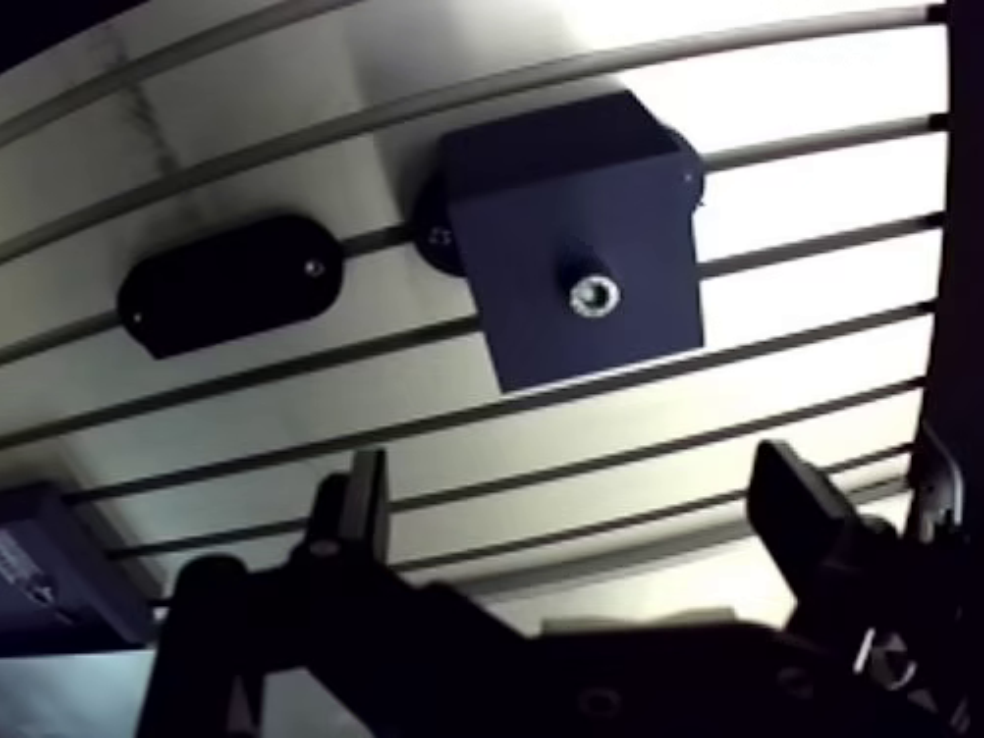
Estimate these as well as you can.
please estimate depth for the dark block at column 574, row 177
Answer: Around 21.6 centimeters.
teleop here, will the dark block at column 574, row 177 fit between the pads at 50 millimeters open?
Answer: Nope.
